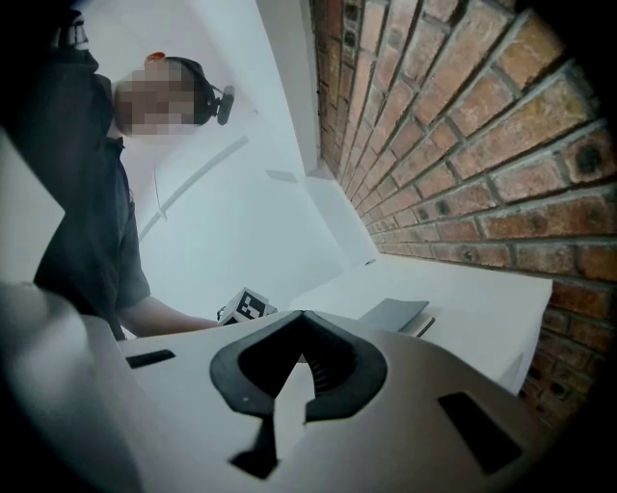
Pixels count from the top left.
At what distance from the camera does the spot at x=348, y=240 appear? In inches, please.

approximately 33.9 in

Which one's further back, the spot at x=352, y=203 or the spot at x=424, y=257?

the spot at x=352, y=203

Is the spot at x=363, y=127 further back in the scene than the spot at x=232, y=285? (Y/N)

N

